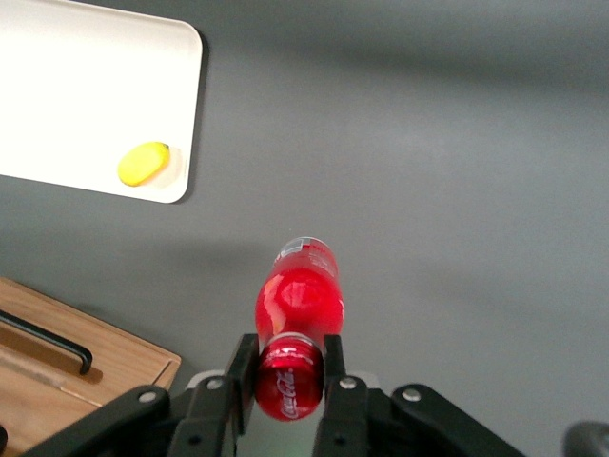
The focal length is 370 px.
Assuming the small yellow fruit at (147, 159) and the bottle at (299, 304) were identical in real size, which would cover fewer pixels, the bottle at (299, 304) or the small yellow fruit at (147, 159)?
=> The small yellow fruit
To approach the small yellow fruit at (147, 159) from the side facing the bottle at (299, 304), do I come in from the right or left, in the camera view?
=> Right
Counting pixel columns from the left edge, does the bottle at (299, 304) sit in a higher-numbered column than the small yellow fruit at (147, 159)?
=> Yes
In a depth map coloured red for near and blue for far, would the bottle at (299, 304) be redder than the small yellow fruit at (147, 159)?
=> Yes
